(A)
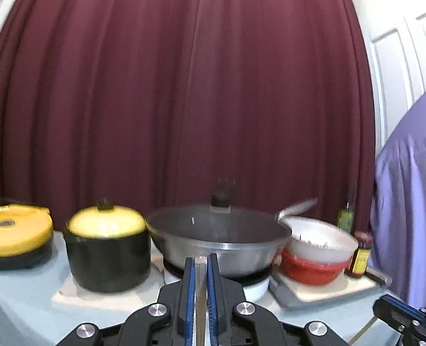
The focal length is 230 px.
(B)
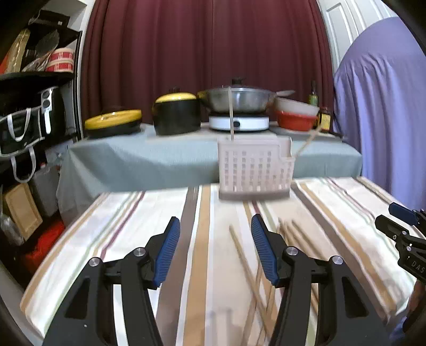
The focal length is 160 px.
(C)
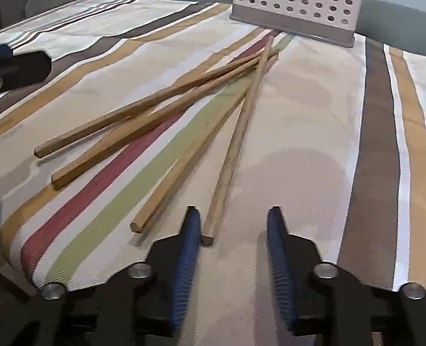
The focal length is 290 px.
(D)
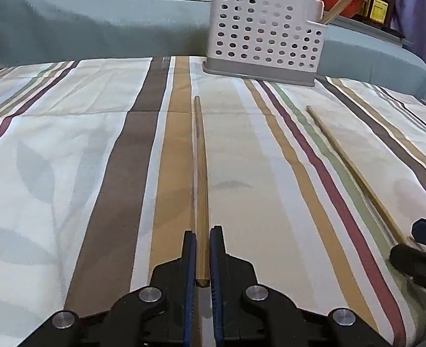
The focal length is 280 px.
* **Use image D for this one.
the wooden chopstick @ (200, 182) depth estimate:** 18.9 cm
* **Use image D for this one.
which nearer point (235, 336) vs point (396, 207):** point (235, 336)
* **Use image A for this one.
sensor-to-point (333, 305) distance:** 45.0 cm
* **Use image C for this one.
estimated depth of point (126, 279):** 7.6 cm
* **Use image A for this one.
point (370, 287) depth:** 48.9 cm
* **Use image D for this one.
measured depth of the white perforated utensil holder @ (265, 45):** 38.2 cm
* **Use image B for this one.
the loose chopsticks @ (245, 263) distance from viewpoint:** 22.3 cm
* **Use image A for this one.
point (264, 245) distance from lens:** 39.5 cm
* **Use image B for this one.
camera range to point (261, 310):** 14.7 cm
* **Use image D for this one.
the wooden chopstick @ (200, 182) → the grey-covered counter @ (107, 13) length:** 47.7 cm
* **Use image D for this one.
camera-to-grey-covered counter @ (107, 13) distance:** 46.9 cm
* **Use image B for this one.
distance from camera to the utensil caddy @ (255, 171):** 36.0 cm
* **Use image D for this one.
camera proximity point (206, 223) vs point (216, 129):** point (206, 223)
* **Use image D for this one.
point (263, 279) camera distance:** 13.6 cm
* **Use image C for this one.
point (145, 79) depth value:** 23.4 cm
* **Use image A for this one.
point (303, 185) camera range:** 92.3 cm
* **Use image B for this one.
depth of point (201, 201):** 40.0 cm
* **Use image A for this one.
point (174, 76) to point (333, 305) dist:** 89.7 cm
